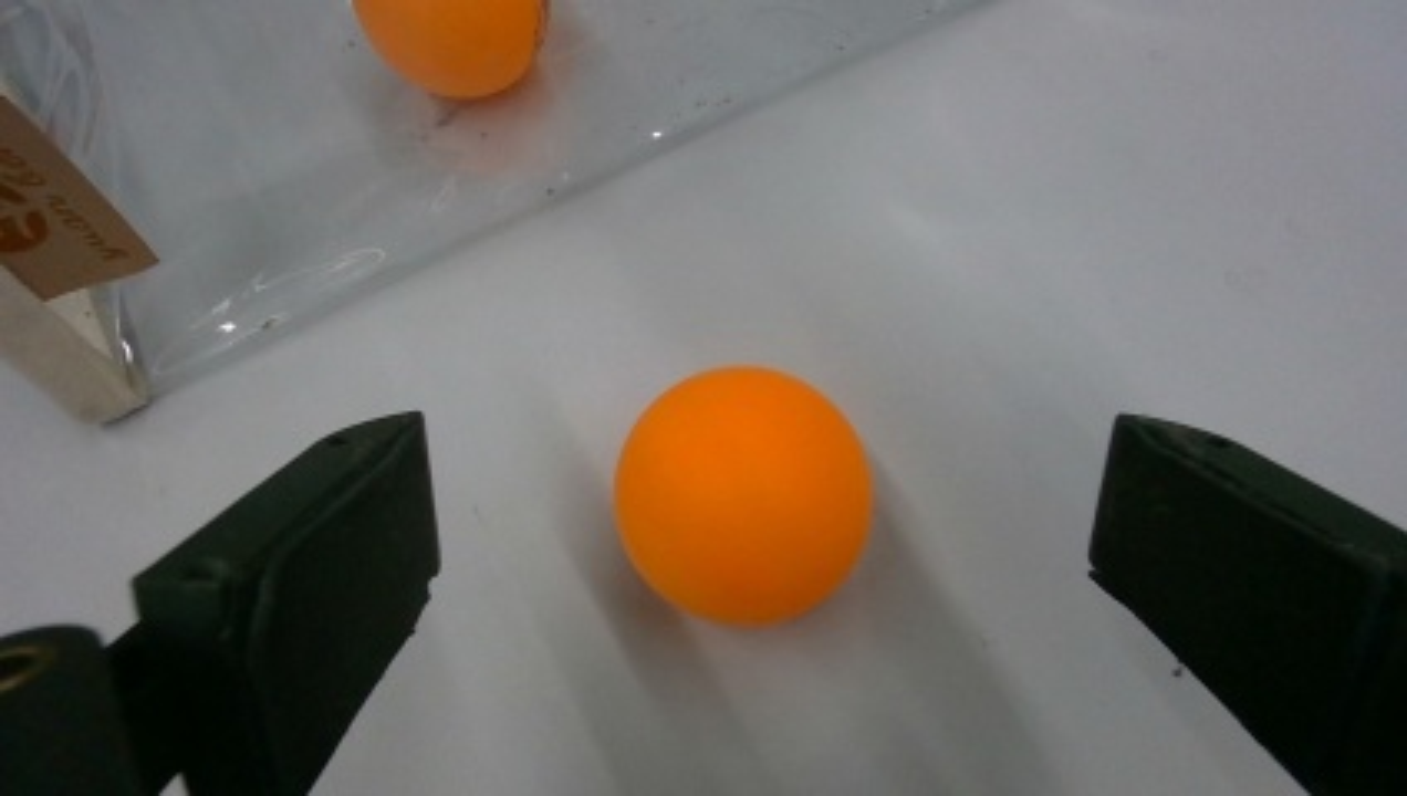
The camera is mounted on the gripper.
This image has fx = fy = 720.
<question>Where along the depth axis is the loose ball located at (744, 495), counting from the camera?</question>
<answer>about 9.7 centimeters</answer>
<question>Where along the depth axis is the brown label located at (58, 200), counting from the camera?</question>
<answer>about 10.8 centimeters</answer>
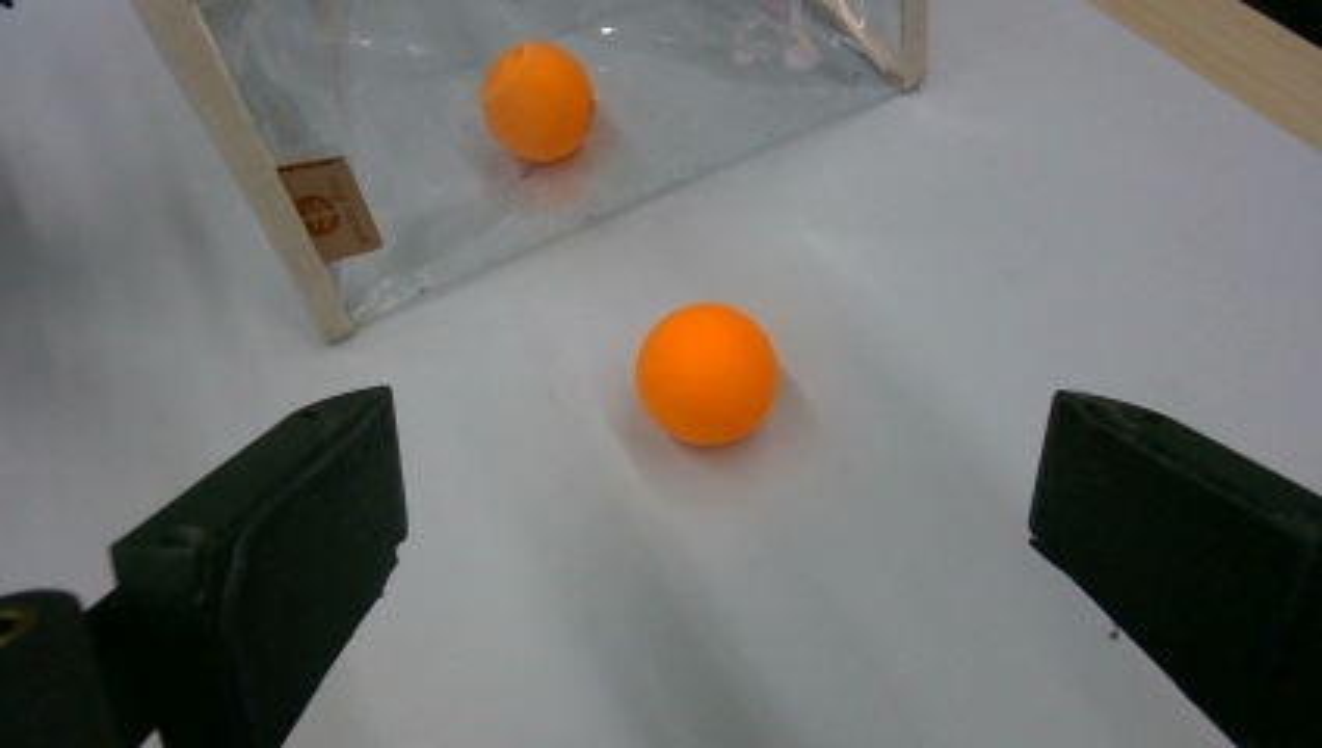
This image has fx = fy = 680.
<question>Where along the depth axis is the ball located at (706, 375), counting from the camera?</question>
<answer>about 17.7 centimeters</answer>
